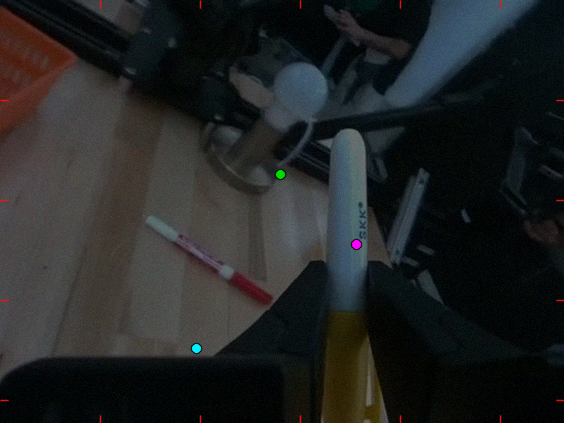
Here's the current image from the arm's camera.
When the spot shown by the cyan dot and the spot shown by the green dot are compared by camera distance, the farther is the spot shown by the green dot.
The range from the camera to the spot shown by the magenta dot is 3.9 inches.
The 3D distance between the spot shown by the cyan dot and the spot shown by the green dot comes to 11.1 inches.
